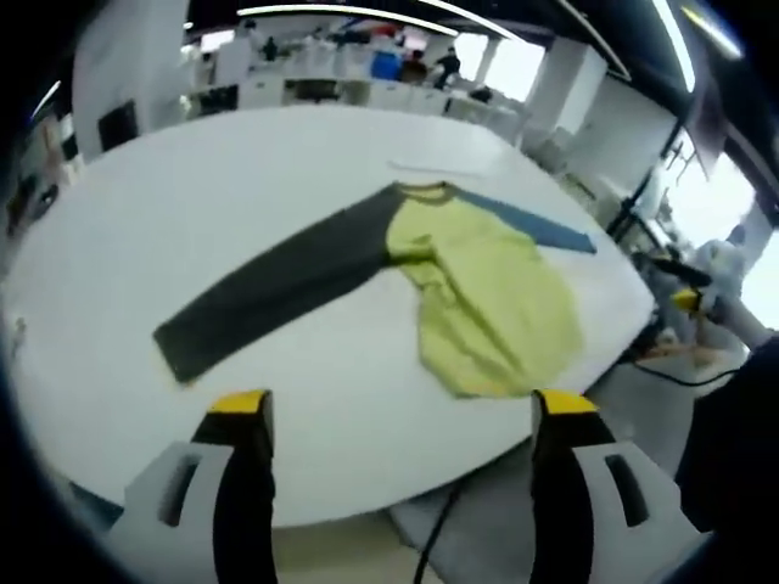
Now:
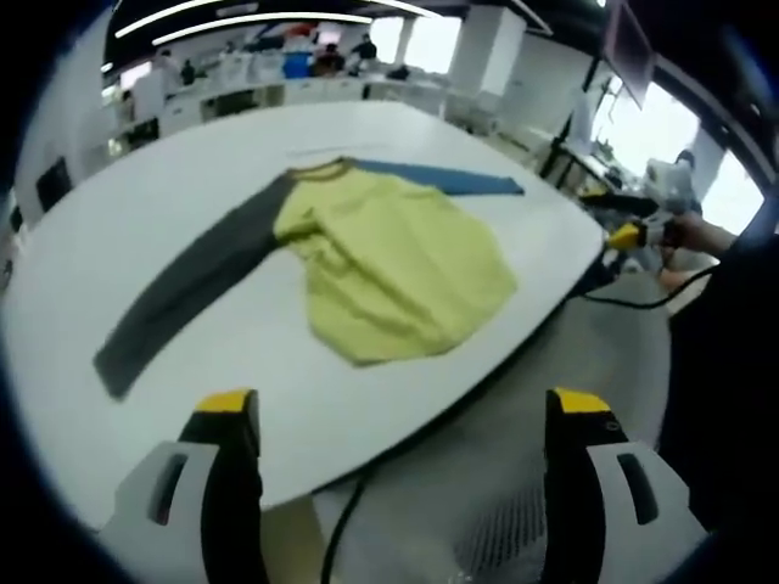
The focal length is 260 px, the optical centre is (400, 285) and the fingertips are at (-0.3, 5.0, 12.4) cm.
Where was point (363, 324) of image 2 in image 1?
[468, 361]
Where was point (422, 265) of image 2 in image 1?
[516, 313]
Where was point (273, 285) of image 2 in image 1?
[381, 304]
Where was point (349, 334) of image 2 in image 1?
[456, 368]
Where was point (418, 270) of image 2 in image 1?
[513, 317]
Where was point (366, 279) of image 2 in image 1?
[470, 317]
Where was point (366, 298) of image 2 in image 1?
[472, 337]
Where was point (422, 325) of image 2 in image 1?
[512, 369]
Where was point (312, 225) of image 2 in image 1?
[427, 253]
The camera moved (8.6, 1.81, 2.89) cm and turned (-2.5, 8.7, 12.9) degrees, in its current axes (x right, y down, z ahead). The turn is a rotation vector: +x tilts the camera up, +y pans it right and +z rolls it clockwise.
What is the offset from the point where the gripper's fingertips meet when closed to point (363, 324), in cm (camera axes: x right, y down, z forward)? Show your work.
In image 1: (468, 361)
Lens distortion: too large to triangulate
Depth by eye ≈ 26.3 cm
Right of the camera = (x - centre x) · depth / focal length = (363 - 400) · 26.3 / 260 = -3.7 cm
Down from the camera = (y - centre y) · depth / focal length = (324 - 285) · 26.3 / 260 = 3.9 cm
From the fingertips = (right, down, depth) - fingertips = (-3.7, 3.9, 26.3) - (-0.3, 5.0, 12.4) = (-3.4, -1.1, 13.9) cm
Between the fingers? no
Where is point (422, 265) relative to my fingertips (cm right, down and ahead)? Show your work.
In image 1: (516, 313)
Lens distortion: too large to triangulate
Depth by eye ≈ 33.4 cm
Right of the camera ≈ 3.0 cm
Down from the camera ≈ -2.5 cm
From the fingertips = (right, down, depth) - fingertips = (3.0, -2.5, 33.4) - (-0.3, 5.0, 12.4) = (3.3, -7.5, 21.0) cm
Between the fingers? no
